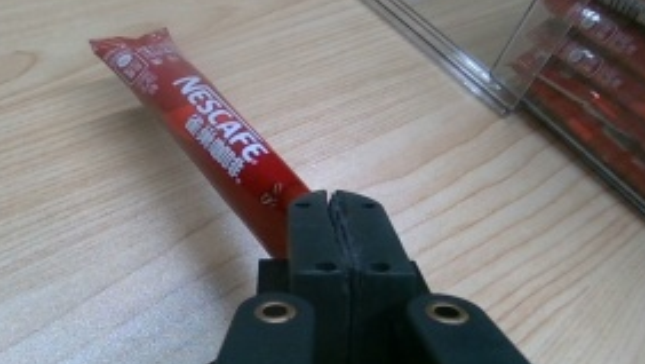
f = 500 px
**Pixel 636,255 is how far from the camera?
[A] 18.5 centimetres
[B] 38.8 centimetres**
A

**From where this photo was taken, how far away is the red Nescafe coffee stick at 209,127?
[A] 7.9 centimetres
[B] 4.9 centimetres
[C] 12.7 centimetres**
C

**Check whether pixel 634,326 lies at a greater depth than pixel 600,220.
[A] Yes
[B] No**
B

